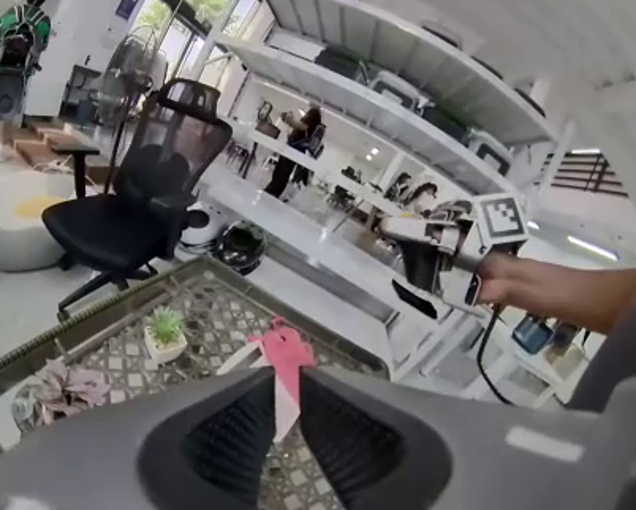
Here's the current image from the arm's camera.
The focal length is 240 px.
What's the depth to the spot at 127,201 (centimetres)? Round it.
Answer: around 99 centimetres
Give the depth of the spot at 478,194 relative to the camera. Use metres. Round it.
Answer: around 1.58 metres
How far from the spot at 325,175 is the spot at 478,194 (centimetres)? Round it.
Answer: around 122 centimetres
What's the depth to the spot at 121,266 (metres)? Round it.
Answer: around 0.69 metres
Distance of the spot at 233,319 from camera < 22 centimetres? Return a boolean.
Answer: false
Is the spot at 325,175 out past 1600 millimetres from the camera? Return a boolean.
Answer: false
